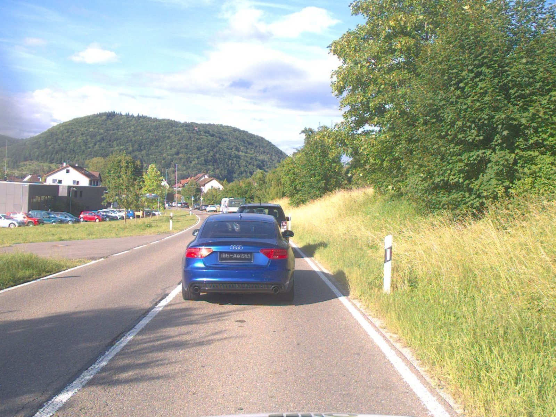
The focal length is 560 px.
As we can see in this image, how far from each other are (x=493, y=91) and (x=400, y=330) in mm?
11314

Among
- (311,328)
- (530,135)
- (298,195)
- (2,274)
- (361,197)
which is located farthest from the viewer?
(298,195)

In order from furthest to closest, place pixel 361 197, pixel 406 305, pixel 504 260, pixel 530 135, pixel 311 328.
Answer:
pixel 361 197
pixel 530 135
pixel 504 260
pixel 406 305
pixel 311 328

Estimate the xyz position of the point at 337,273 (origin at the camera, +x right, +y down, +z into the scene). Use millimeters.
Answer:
(1362, 1406, 12744)

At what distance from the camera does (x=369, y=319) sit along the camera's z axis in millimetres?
7854

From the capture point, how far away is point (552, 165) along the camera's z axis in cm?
1547

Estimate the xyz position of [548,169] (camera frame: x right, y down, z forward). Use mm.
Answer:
(7417, -1025, 15313)

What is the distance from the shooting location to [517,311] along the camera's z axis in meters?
7.13

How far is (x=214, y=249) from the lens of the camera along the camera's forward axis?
8326 mm

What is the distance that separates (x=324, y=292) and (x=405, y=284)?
57.3 inches

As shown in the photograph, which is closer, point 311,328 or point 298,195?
point 311,328

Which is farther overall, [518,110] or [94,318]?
[518,110]

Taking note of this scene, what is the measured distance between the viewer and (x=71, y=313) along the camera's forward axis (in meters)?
7.91

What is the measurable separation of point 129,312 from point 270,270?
2.10 metres

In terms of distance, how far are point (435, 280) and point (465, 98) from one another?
10.3 metres

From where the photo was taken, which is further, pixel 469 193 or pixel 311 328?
pixel 469 193

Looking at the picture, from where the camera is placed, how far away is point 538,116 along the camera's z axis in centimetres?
1633

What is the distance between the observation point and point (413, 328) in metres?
6.75

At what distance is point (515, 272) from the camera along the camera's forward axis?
831 cm

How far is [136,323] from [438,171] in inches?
517

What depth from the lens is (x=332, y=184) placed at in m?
64.3

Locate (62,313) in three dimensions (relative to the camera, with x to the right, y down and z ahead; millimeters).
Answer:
(-3034, 1411, 7950)

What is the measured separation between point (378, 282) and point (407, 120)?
13.7 meters
